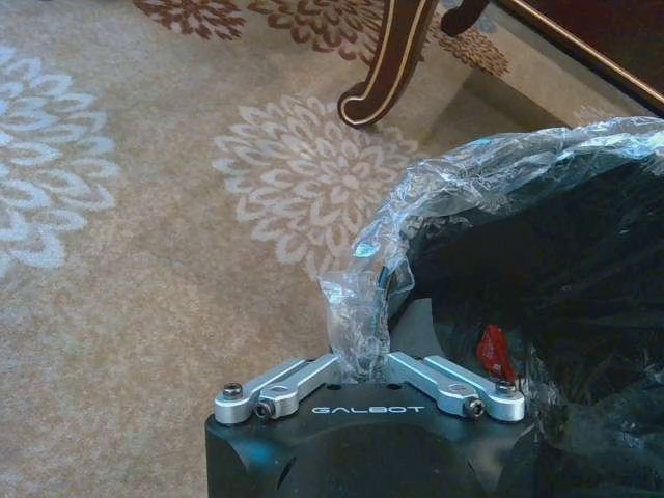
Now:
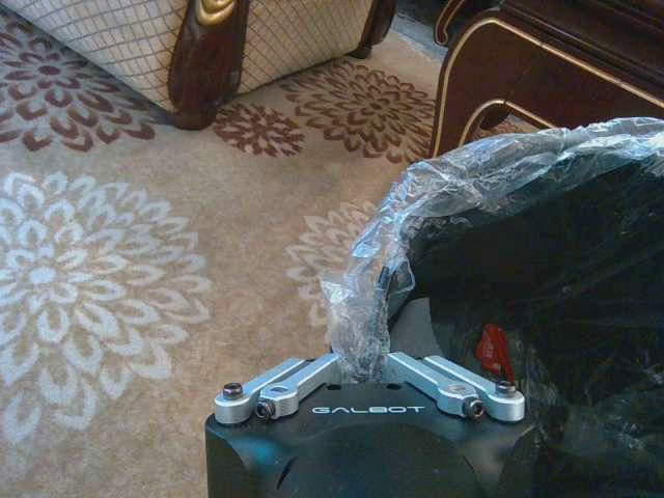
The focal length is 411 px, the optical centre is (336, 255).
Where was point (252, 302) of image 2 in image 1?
[169, 192]
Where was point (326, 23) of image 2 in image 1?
out of view
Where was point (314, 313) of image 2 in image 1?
[241, 207]
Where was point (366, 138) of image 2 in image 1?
[318, 31]
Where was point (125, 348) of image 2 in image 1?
[4, 232]
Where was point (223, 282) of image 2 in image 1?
[135, 169]
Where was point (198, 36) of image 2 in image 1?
out of view
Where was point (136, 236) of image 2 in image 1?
[25, 109]
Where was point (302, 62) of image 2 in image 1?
out of view
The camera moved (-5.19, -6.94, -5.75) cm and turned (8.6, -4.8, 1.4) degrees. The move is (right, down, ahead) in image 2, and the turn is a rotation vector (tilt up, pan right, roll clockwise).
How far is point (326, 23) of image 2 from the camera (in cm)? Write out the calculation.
Same point in image 1: out of view, so can't triangulate
Depth by eye ≈ 109.9 cm
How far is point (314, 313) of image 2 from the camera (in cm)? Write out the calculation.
Same point in image 1: (241, 207)
Lens distortion: small
With the camera's turn undone = (241, 207) rotated by (-8.6, 4.8, -1.4) degrees = (277, 271)
Shift in y = 271 − 313 = -42 px
Pixels from centre = 271 − 255 = 16 px
Depth = (focal length × move down − pixels from centre × move ahead) ÷ shift = (411 × (-6.94) − 16 × (-5.75)) ÷ (-42) = (-2852.34 − (-92)) ÷ (-42) = -2760.34 ÷ (-42) = 65.7 cm
